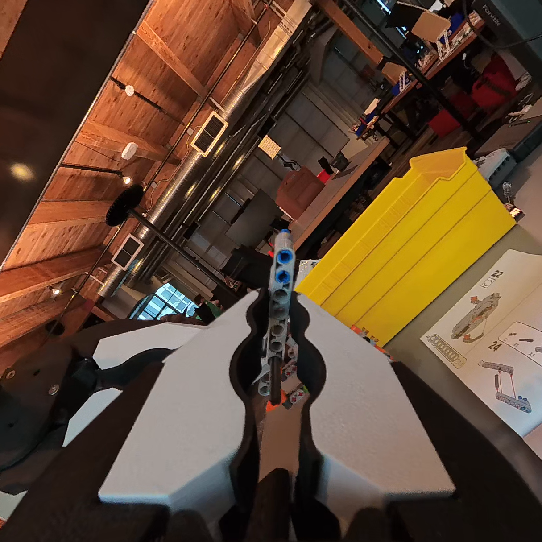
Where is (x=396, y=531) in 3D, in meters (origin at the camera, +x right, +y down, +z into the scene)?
(0.021, 0.044, 0.054)

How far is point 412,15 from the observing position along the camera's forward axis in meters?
3.077

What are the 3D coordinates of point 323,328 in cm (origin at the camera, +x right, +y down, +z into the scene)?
(1.6, 1.9, 10.6)

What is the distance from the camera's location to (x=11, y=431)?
171mm

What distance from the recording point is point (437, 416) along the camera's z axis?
0.073 meters

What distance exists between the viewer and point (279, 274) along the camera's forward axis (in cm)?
13.6

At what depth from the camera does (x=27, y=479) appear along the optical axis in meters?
0.150

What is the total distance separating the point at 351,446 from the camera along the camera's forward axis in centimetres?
6.7

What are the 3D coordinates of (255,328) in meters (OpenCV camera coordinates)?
(-0.004, 0.019, 0.108)

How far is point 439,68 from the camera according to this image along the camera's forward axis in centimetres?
312.1

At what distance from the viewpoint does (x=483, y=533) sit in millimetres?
51

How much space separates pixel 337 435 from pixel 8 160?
11.379ft

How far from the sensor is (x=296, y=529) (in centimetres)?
28.7
